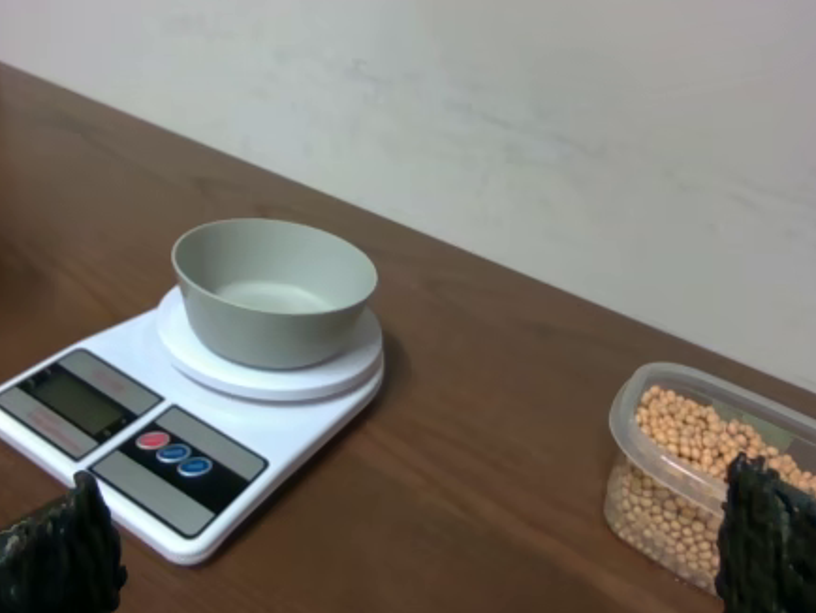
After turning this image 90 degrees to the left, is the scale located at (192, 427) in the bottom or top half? bottom
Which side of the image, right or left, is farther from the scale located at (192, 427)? right
